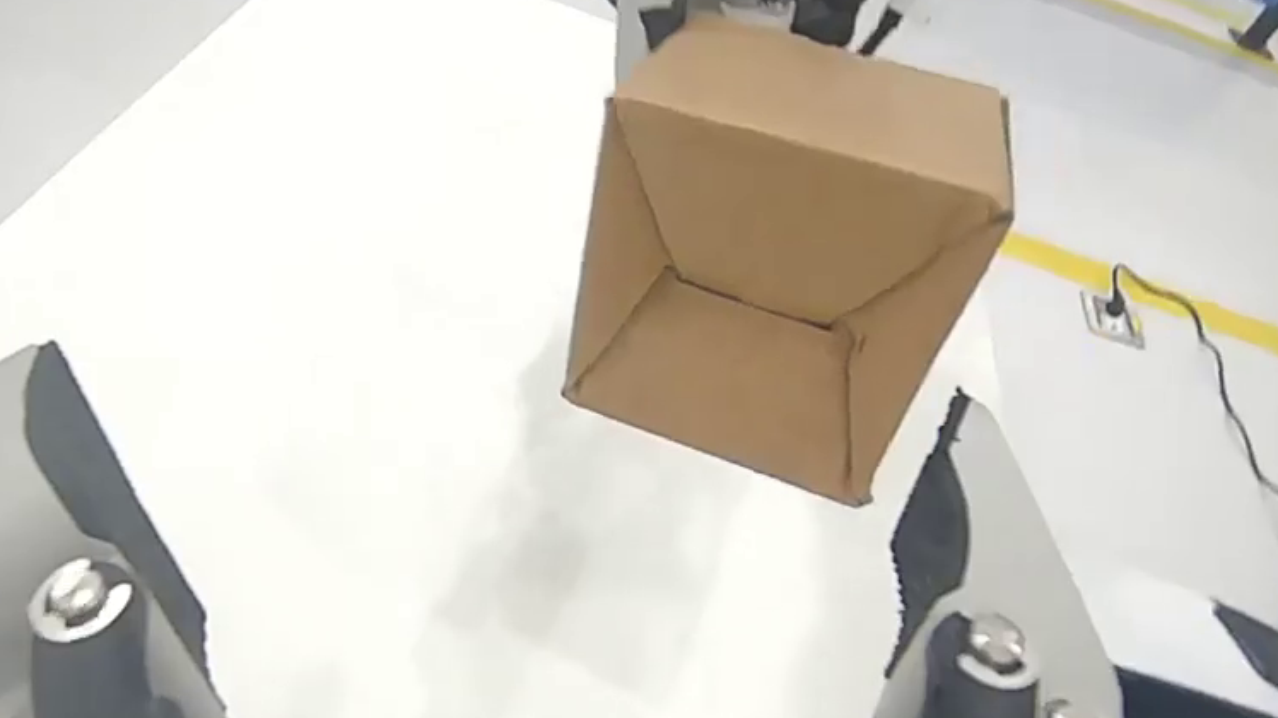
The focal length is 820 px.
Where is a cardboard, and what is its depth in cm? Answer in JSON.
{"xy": [798, 216], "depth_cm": 16.6}
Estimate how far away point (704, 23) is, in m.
0.21
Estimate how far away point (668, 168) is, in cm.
17.0
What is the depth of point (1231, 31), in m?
2.77
